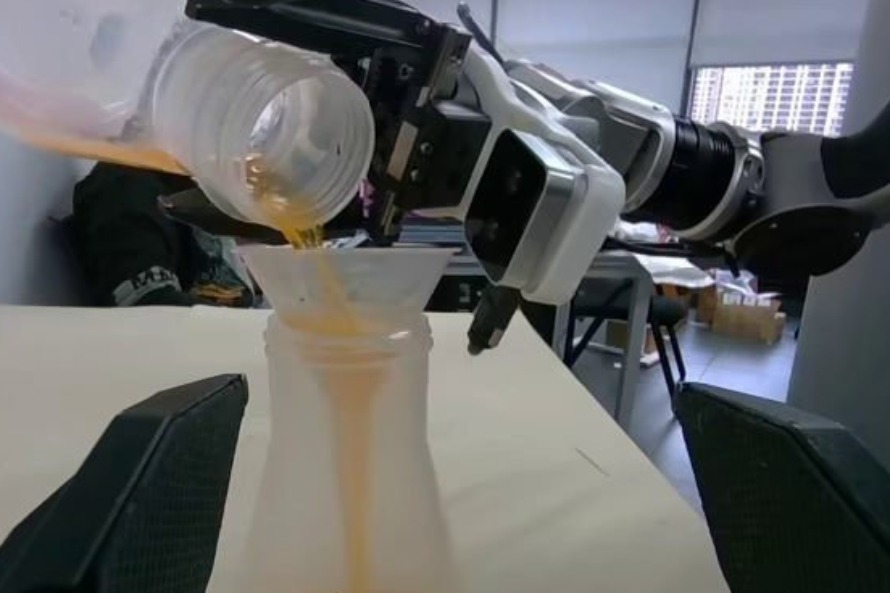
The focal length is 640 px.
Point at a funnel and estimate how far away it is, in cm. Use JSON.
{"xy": [376, 284], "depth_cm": 15.2}
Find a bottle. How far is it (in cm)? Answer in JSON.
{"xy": [189, 76], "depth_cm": 16.5}
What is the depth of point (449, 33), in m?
0.19
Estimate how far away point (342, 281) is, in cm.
15.0
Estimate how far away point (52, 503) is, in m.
0.06
